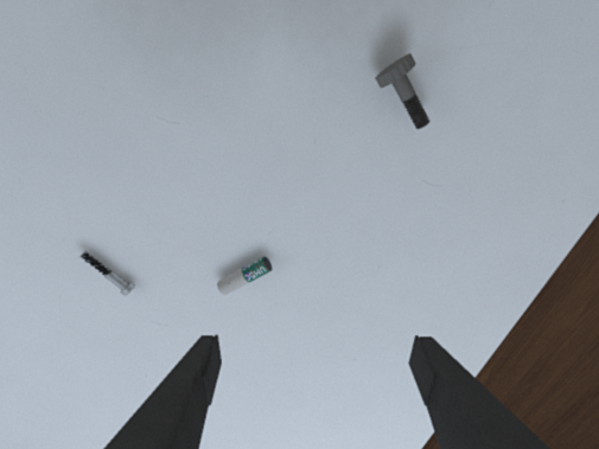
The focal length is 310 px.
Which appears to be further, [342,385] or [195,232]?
[342,385]

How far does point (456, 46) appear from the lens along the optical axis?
19.5 centimetres

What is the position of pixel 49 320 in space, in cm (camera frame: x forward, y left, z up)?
(31.0, 25.2, -9.7)

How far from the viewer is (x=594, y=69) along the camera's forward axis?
199 millimetres

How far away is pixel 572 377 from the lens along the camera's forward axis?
1601mm

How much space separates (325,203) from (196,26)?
0.482ft

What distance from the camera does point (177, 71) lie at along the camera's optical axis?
205mm

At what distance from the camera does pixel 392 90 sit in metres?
0.21

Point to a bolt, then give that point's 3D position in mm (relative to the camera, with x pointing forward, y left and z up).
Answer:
(405, 88), at (191, -66, 85)

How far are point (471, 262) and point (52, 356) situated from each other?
0.44 meters

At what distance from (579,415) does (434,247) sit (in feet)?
7.66

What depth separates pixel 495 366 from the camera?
1.58 meters

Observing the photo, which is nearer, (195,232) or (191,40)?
(191,40)

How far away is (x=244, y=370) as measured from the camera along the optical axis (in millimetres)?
337

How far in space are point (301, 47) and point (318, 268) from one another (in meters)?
0.17

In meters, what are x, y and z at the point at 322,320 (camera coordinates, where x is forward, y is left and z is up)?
(0.302, -0.022, -0.094)

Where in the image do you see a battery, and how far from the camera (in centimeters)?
[244, 275], 26.3 centimeters

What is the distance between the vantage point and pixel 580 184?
0.23m

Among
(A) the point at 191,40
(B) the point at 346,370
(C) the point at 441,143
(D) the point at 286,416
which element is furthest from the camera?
(D) the point at 286,416
